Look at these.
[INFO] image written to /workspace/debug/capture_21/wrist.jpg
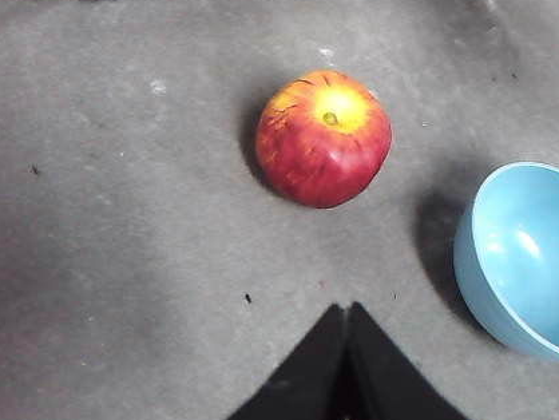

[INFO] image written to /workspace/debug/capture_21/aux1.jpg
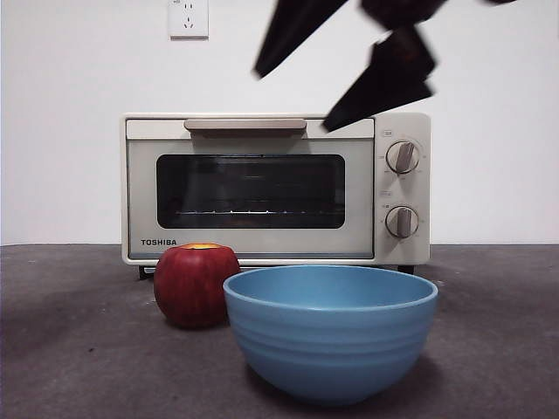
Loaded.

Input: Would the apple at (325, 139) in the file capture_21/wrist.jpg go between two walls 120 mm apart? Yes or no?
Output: Yes.
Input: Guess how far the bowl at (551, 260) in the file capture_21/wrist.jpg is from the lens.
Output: Around 404 mm.
